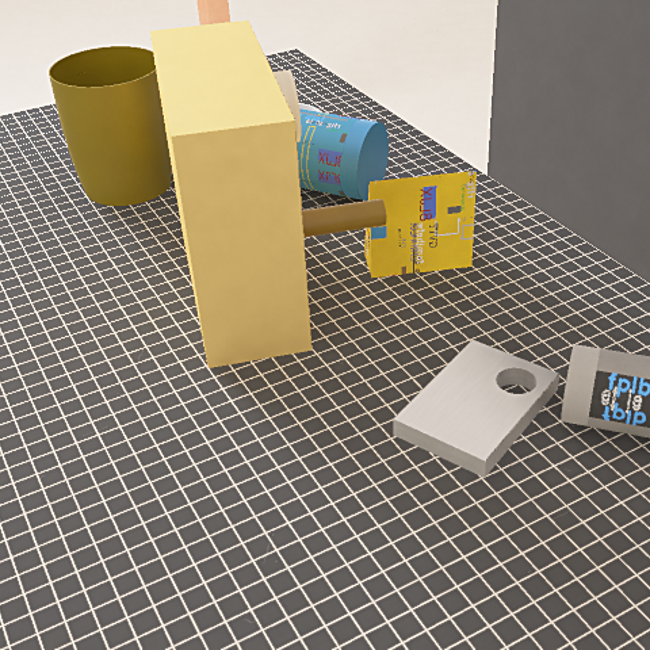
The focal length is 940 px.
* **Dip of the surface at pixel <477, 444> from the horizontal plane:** 0 deg
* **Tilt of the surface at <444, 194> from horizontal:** 90 deg
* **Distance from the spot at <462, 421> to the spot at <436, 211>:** 181 mm
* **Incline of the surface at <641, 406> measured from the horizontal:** 66 deg
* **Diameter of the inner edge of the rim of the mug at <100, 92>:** 85 mm
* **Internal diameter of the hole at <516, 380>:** 24 mm
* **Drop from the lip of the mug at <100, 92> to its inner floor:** 100 mm
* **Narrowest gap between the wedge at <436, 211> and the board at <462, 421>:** 101 mm
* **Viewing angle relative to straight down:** 53 deg
